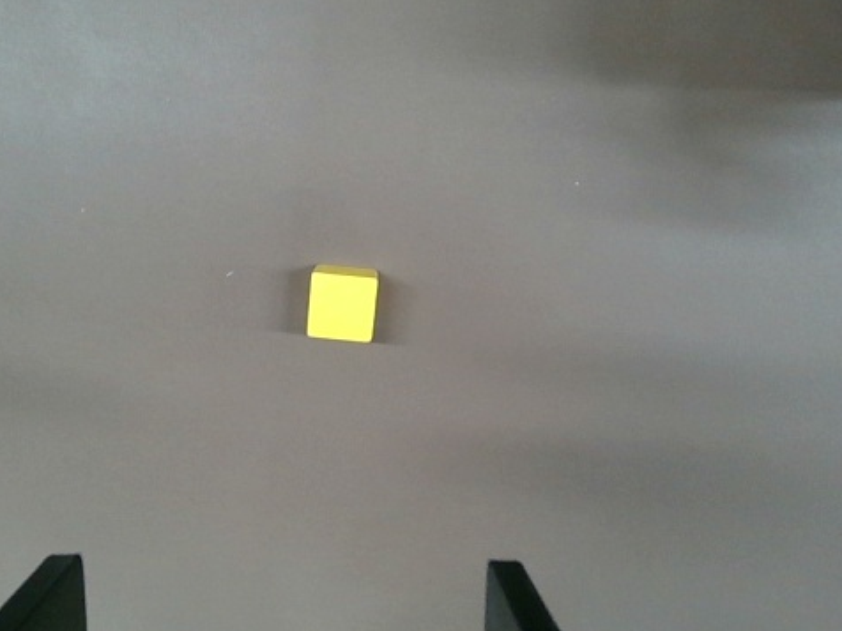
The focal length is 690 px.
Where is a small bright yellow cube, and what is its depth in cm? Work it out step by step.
Position in the image: (342, 290)
Opposite edges: (339, 340), (346, 268)
Span in pixels = sqrt((346 - 339)^2 + (340 - 268)^2) = 72 px
Physical span: about 5.5 cm
Depth = focal length * physical span / span in pixels = 690 * 5.5 / 72 = 52.7 cm
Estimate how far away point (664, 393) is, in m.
0.561
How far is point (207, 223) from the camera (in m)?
0.553
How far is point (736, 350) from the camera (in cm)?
55.0
